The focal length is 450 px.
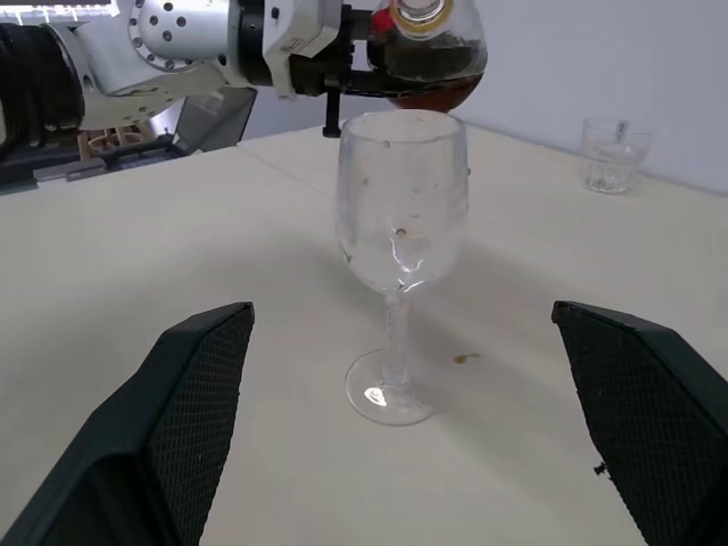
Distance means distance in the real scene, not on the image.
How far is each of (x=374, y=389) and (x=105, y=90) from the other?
25.5 centimetres

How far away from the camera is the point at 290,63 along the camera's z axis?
0.251m

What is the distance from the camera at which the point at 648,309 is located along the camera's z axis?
0.371m

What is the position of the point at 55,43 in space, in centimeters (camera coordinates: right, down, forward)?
(-17.6, -13.5, 26.1)

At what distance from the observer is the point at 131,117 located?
0.302 metres

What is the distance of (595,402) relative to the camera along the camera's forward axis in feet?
0.283

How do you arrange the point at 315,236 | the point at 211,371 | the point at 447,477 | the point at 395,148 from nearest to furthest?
the point at 211,371
the point at 395,148
the point at 447,477
the point at 315,236

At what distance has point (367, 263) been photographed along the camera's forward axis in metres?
0.225

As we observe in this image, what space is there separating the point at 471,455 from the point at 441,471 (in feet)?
0.069

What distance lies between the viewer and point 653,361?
70 millimetres

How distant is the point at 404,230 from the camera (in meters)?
0.210

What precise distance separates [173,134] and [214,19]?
0.839m

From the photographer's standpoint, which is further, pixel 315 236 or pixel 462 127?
pixel 315 236

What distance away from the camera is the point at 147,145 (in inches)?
39.46

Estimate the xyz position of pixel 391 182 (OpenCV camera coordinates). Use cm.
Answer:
(1.6, -4.0, 20.1)

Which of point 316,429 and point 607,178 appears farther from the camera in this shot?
point 607,178

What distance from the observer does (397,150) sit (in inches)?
7.60

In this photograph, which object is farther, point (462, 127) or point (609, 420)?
point (462, 127)

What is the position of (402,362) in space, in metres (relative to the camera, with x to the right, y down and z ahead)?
(0.030, 0.058, 0.294)

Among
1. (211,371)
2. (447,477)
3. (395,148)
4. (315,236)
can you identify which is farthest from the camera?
(315,236)

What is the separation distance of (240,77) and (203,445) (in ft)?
0.850

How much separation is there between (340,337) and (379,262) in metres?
0.139

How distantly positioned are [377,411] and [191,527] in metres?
0.230
